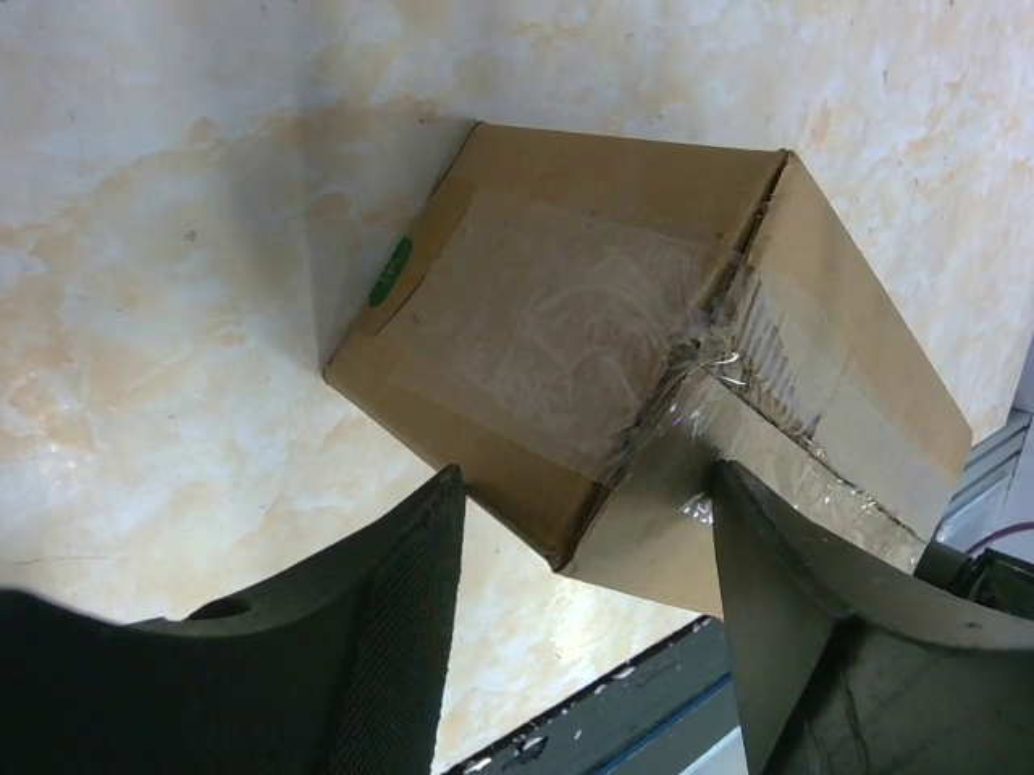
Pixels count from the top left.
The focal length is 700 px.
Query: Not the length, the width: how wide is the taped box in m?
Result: 0.093 m
